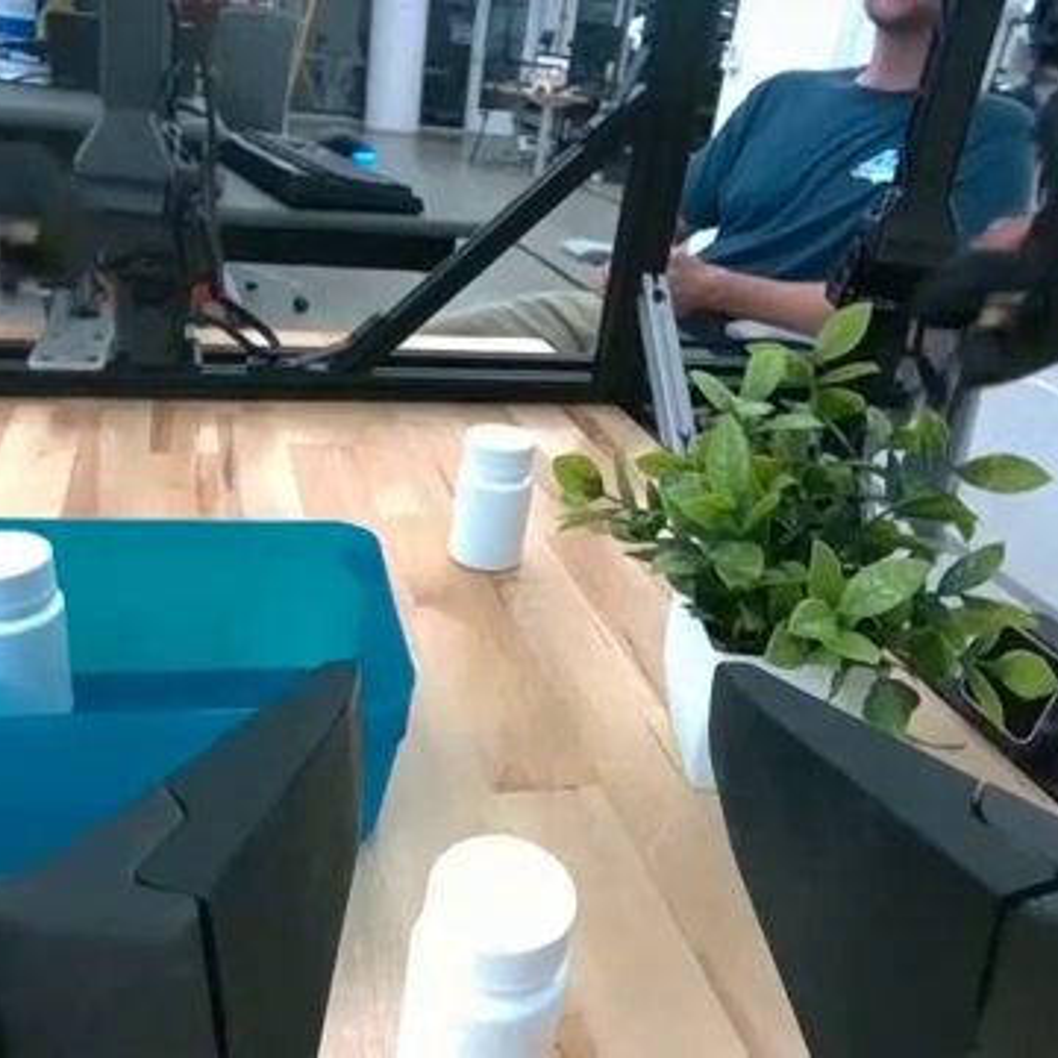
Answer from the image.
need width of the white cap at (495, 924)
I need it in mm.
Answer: About 35 mm across.
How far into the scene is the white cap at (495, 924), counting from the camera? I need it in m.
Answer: 0.219 m.
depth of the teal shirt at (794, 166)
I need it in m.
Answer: I'd say 1.149 m.
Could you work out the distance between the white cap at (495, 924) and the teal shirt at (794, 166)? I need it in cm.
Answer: 115.0 cm
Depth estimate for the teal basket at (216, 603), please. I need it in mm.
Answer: About 419 mm.
